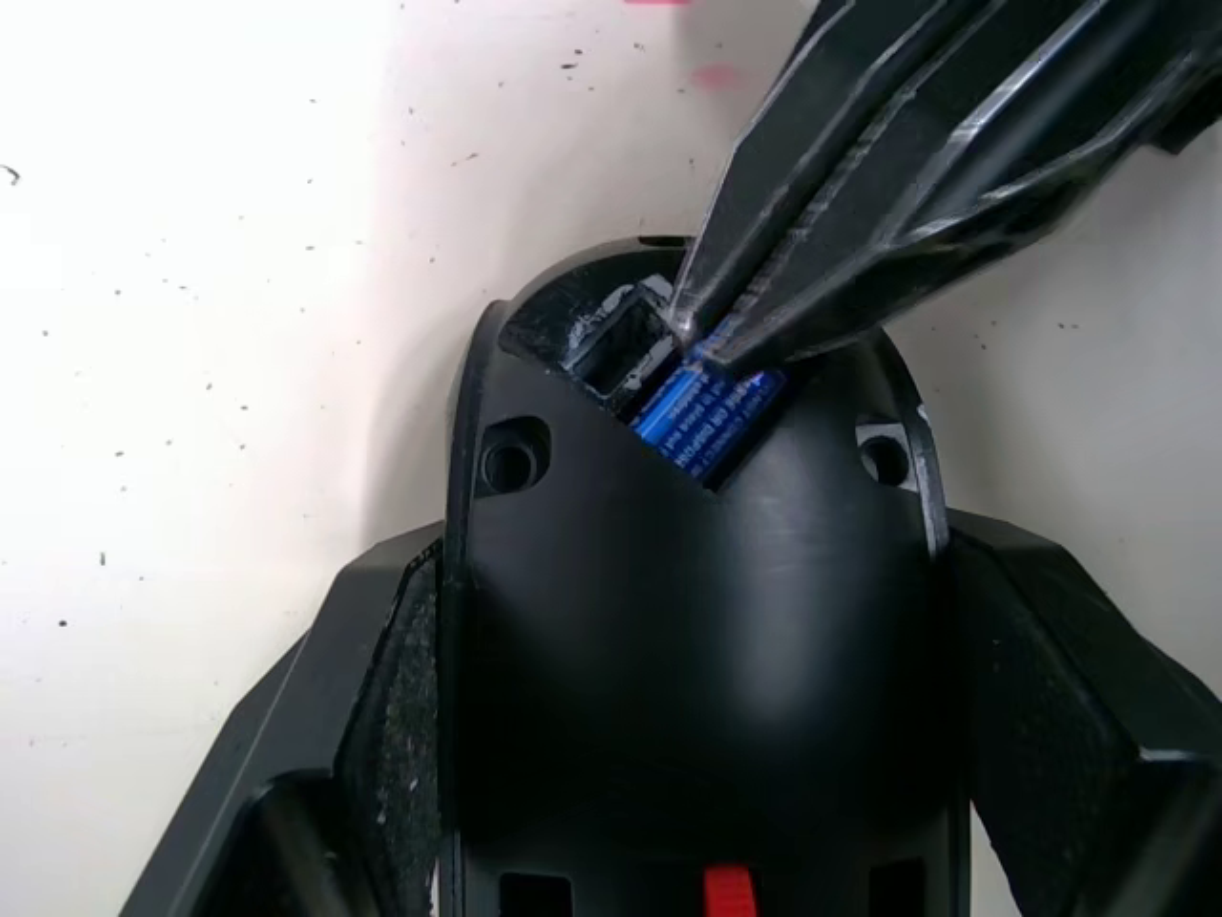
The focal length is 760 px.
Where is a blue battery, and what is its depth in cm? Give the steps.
Pixel: (705, 415)
Endpoints: (674, 372), (748, 433)
Apparent span = √((748 - 674)² + (433 - 372)²) = 96 px
True span ≈ 1.0 cm
Distance = focal length · true span / apparent span = 760 · 1.0 / 96 = 7.9 cm
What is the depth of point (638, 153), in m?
0.123
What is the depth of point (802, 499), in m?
0.081
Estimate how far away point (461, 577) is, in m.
0.080
